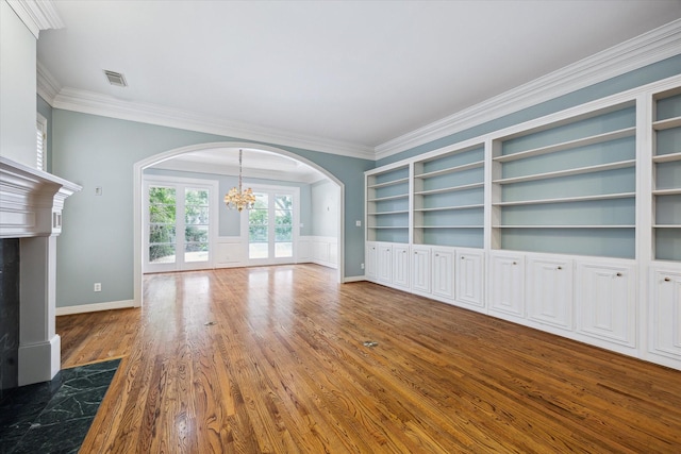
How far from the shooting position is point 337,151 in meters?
6.05

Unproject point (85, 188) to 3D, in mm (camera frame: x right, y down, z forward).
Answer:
(-3520, -529, 3988)

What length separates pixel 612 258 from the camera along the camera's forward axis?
2814mm

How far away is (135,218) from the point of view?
4.27 metres

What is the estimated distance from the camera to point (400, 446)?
1571 mm

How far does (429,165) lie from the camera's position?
17.2 feet

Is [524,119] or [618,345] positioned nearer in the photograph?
[618,345]

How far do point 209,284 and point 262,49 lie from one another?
15.6 feet

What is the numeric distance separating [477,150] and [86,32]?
482cm

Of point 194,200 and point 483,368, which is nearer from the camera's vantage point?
point 483,368

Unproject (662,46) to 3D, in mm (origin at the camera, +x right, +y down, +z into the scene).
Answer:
(2957, -1662, 2652)

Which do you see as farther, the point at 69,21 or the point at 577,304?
the point at 577,304

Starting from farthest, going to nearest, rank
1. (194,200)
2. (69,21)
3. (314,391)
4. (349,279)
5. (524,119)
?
(194,200), (349,279), (524,119), (69,21), (314,391)

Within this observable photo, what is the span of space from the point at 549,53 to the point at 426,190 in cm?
262

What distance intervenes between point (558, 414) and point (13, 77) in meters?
4.48

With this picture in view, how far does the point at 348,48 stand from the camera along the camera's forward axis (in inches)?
113

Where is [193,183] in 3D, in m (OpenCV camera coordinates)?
(-4.06, -1.20, 7.96)

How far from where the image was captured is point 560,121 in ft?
10.8

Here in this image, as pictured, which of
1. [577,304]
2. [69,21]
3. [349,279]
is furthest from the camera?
[349,279]

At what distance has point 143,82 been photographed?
3.58 metres

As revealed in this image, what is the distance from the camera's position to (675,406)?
1915 mm

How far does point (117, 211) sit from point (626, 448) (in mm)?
5613

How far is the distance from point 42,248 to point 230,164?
241 inches
